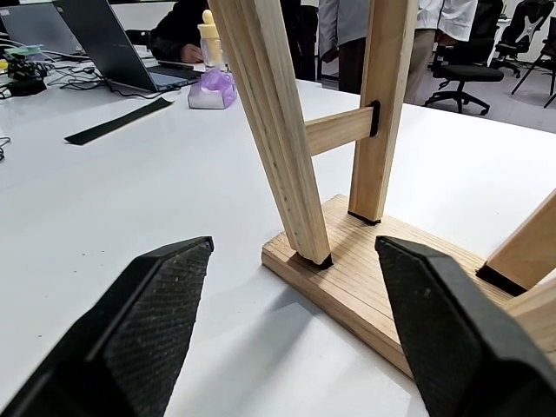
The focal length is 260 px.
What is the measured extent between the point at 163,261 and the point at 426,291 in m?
0.07

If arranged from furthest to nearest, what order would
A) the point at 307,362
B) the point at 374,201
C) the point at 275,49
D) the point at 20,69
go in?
1. the point at 20,69
2. the point at 374,201
3. the point at 307,362
4. the point at 275,49

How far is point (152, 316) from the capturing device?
0.203 ft

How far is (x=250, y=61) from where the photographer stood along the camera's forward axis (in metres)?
0.13

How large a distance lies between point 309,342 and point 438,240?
0.15 meters

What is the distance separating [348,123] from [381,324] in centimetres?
15.5

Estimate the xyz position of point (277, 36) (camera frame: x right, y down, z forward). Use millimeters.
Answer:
(-4, -90, 126)

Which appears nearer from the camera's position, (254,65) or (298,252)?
(254,65)

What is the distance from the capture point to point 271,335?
8.54 inches

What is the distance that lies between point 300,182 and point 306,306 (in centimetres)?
11.9

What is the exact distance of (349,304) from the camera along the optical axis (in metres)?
0.20

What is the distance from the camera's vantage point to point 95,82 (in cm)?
87.8

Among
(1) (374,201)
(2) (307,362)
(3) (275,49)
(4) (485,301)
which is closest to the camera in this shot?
(4) (485,301)

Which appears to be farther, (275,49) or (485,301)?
(275,49)

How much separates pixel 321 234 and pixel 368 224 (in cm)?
10.3

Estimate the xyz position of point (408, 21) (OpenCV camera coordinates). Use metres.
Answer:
(0.086, -0.144, 0.185)

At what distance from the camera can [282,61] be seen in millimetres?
132

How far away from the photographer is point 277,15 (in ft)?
0.41

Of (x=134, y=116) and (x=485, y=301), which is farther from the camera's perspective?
(x=134, y=116)

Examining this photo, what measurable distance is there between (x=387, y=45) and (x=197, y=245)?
207 mm

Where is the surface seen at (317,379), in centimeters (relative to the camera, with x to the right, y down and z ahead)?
(2.3, 11.2, 19.2)

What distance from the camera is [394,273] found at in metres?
0.09

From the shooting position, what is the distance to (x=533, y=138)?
20.42 inches
